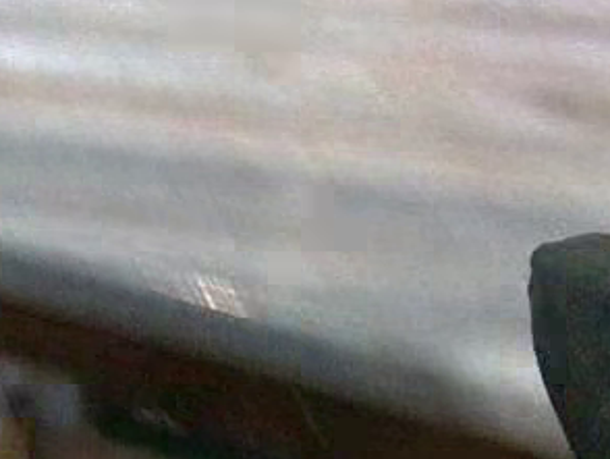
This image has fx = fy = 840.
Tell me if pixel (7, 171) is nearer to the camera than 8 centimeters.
no

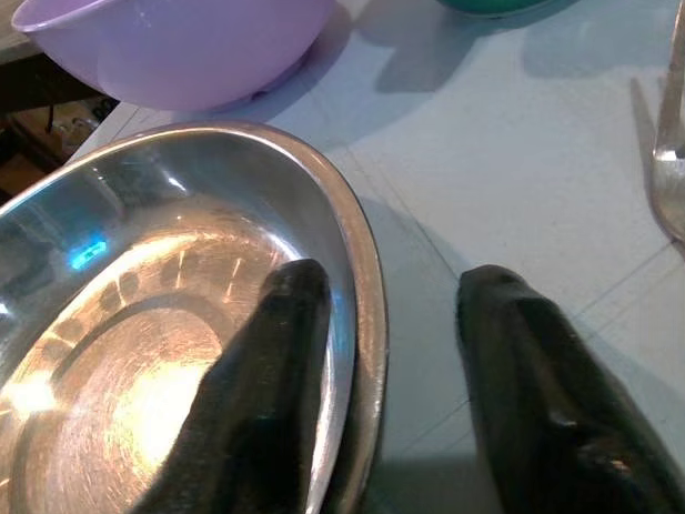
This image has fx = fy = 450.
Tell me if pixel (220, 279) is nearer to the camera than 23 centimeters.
yes

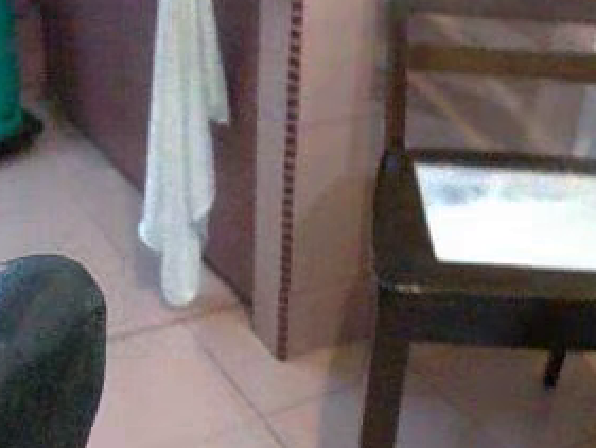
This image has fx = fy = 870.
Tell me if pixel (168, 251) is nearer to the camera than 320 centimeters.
yes

